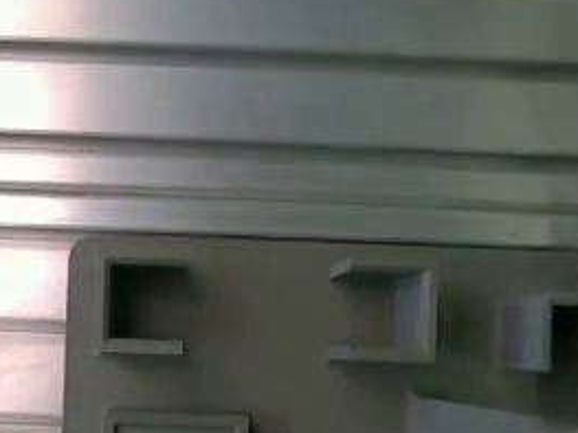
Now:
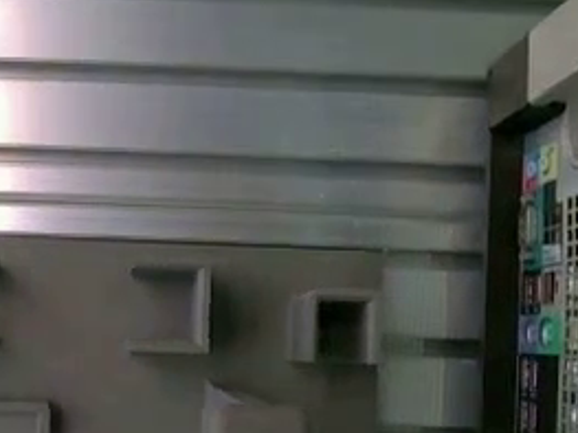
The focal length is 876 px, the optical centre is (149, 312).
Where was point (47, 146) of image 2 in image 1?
[234, 139]
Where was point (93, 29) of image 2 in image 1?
[283, 15]
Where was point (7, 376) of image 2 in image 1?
[196, 387]
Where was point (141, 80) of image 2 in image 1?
[333, 68]
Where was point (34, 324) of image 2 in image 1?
[224, 330]
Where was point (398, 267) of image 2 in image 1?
out of view
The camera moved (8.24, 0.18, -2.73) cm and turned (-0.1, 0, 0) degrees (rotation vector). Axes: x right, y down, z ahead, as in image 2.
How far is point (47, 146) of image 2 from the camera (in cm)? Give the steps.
Match in image 1: (234, 139)
Lens distortion: small
Without the rotation = (234, 139) rotated by (0.1, 0, 0) degrees = (234, 137)
Disparity in x = 234 - 47 = 187 px
Pixels from centre = 234 - 149 = 85 px
Depth = (focal length * move right - pixels from centre * move ahead) / disparity = (876 * 8.24 - 85 * (-2.73)) / 187 = (7218.24 - (-232.05)) / 187 = 7450.29 / 187 = 39.8 cm
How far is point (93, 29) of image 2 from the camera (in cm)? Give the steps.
Match in image 1: (283, 15)
Lens distortion: small
Without the rotation = (283, 15) rotated by (0.1, 0, 0) degrees = (283, 13)
Disparity in x = 283 - 93 = 190 px
Pixels from centre = 283 - 149 = 134 px
Depth = (focal length * move right - pixels from centre * move ahead) / disparity = (876 * 8.24 - 134 * (-2.73)) / 190 = (7218.24 - (-365.82)) / 190 = 7584.06 / 190 = 39.9 cm
